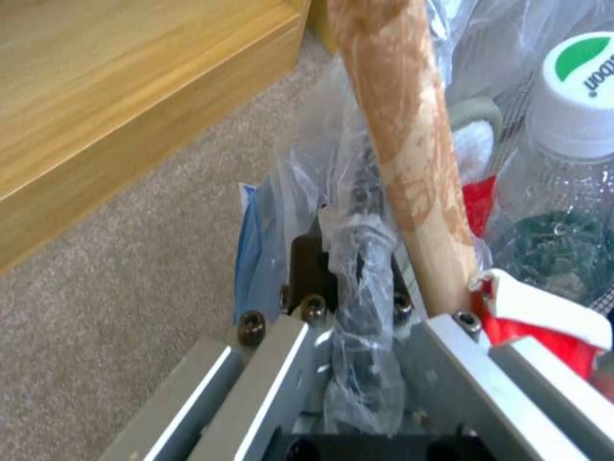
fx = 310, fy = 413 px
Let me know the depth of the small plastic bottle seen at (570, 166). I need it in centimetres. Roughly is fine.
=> 13
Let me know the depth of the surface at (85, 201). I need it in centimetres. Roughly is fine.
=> 37
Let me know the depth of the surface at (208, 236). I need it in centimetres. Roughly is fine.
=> 42
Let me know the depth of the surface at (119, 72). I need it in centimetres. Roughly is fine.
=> 35
